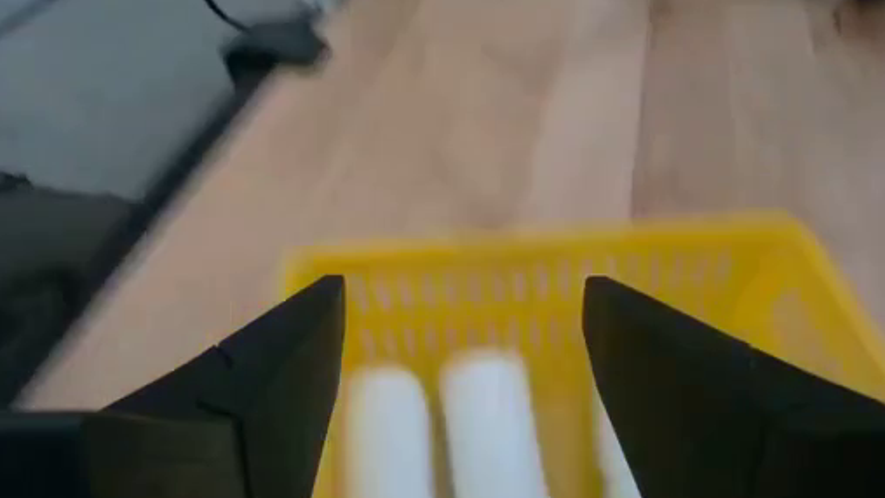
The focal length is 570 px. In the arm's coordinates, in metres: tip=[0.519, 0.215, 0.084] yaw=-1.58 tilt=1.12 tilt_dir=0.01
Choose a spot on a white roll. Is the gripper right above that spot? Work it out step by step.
White roll: pixel (485, 387)
Going straight down, the gripper lands at: (468, 439)
Gap right in the picture: about 0.006 m
Gap up in the picture: about 0.014 m
Picture right, in the arm's axes = (cos(yaw), sin(yaw)) = (cos(-1.58), sin(-1.58)) = (-0.009, -1.000)
Picture up, in the arm's axes = (-sin(yaw), cos(yaw)) = (1.000, -0.009)
Move = gap right * picture right + gap up * picture up = 0.006 * (-0.009, -1.000) + 0.014 * (1.000, -0.009) = (0.014, -0.006) m
New position = tip + move = (0.519, 0.215) + (0.014, -0.006) = (0.533, 0.209) m
Length of the move = sqrt(0.014^2 + (-0.006)^2) = 0.015 m
Lined up (within 0.02 m)? 0.015 < 0.02, so yes
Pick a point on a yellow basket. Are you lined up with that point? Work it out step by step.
Yellow basket: pixel (446, 298)
Going straight down, the gripper lands at: (468, 439)
Gap right in the picture: about -0.004 m
Gap up in the picture: about 0.040 m
Picture right, in the arm's axes = (cos(yaw), sin(yaw)) = (cos(-1.58), sin(-1.58)) = (-0.009, -1.000)
Picture up, in the arm's axes = (-sin(yaw), cos(yaw)) = (1.000, -0.009)
Move = gap right * picture right + gap up * picture up = -0.004 * (-0.009, -1.000) + 0.040 * (1.000, -0.009) = (0.040, 0.004) m
New position = tip + move = (0.519, 0.215) + (0.040, 0.004) = (0.559, 0.219) m
Length of the move = sqrt(0.040^2 + 0.004^2) = 0.040 m
Lined up (within 0.02 m)? 0.040 >= 0.02, so no
